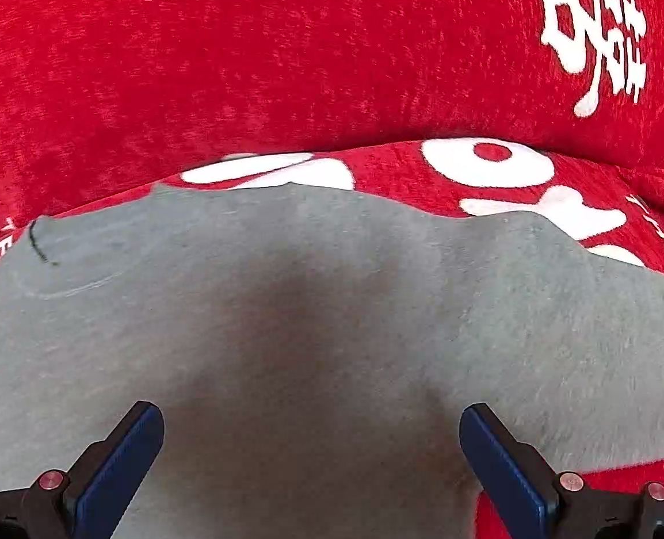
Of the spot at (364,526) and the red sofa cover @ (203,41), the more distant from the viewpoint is the red sofa cover @ (203,41).
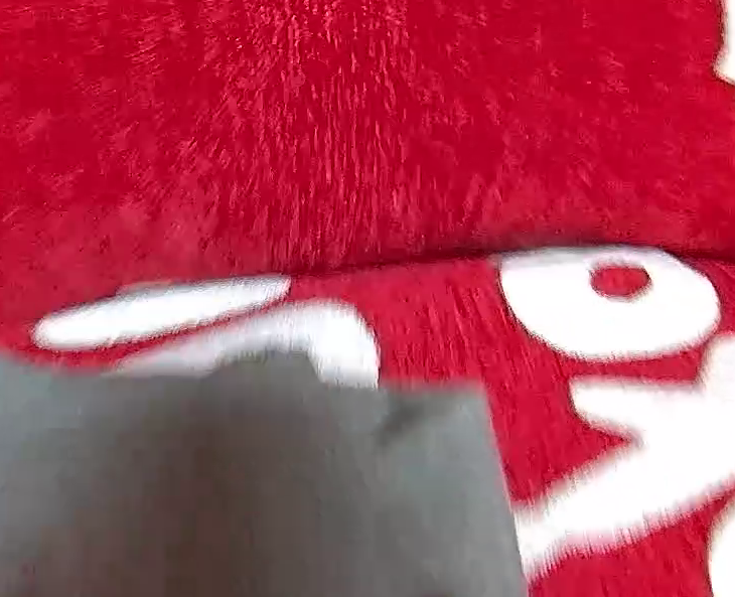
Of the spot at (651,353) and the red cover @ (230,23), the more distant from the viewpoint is the spot at (651,353).
